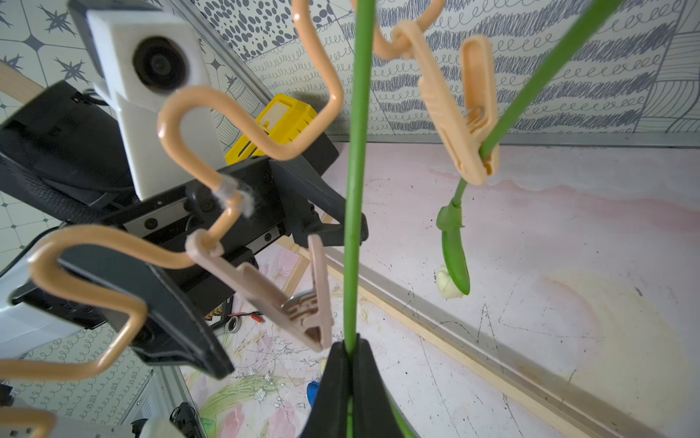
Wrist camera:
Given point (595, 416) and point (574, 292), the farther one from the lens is point (574, 292).
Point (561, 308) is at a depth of 11.8 in.
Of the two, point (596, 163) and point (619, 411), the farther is point (596, 163).
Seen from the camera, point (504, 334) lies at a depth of 12.5 in.
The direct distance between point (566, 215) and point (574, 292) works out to 4.0 in.
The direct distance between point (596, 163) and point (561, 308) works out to 8.1 in.
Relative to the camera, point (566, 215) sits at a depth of 13.4 in.
